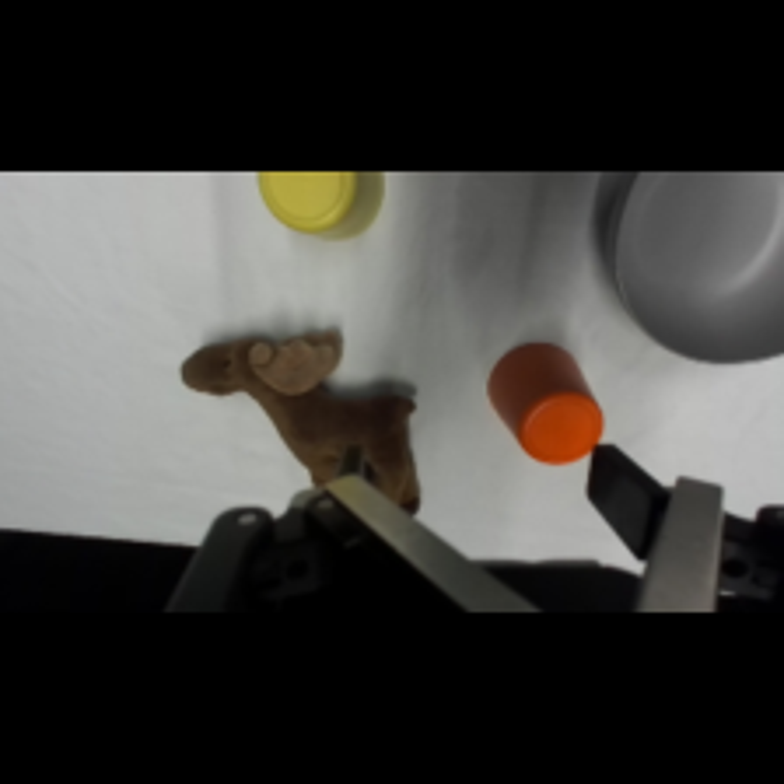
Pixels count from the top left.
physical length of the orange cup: 0.093 meters
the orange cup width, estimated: 0.063 meters
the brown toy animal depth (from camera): 0.337 meters
